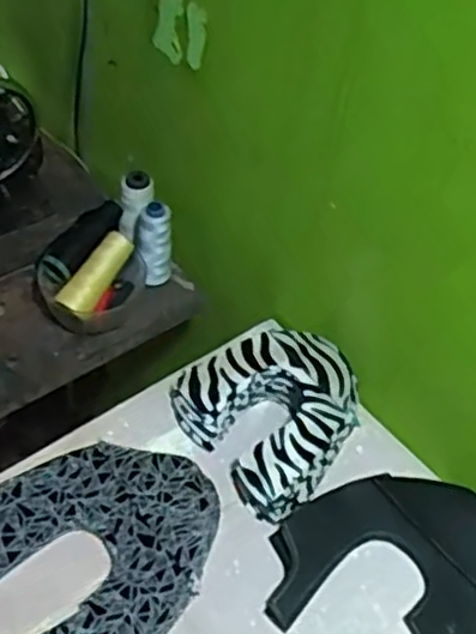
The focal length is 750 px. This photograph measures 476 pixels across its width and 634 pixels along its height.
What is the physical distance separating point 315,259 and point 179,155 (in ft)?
0.96

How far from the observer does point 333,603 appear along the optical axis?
0.71 m

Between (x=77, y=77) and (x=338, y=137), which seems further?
(x=77, y=77)

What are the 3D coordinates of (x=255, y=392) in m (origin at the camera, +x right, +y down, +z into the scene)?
(0.018, 0.076, 0.800)

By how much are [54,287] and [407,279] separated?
0.40 metres

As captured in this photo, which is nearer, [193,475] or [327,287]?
[193,475]

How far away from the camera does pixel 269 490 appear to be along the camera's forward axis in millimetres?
719

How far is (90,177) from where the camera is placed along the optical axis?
1.07 meters

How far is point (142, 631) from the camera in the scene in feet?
2.14

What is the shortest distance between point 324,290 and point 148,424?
0.23 meters

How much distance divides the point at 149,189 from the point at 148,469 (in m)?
0.34

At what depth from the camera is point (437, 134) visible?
24.55 inches

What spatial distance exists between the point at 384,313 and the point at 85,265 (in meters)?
0.34

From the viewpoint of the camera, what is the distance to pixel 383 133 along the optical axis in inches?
26.84

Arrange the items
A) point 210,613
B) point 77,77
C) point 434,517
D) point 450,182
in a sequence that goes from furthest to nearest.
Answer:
point 77,77
point 434,517
point 210,613
point 450,182

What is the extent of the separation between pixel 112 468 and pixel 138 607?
0.399 ft

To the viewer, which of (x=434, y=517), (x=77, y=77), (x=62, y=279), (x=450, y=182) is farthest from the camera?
(x=77, y=77)

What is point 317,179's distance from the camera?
2.535ft

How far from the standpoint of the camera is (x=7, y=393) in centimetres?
82.8

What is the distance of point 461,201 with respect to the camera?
62.8 centimetres

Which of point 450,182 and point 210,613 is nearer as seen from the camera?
point 450,182

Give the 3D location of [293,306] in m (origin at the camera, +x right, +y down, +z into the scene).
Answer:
(0.062, -0.014, 0.853)

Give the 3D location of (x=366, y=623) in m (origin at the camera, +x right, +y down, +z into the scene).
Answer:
(0.111, 0.263, 0.698)
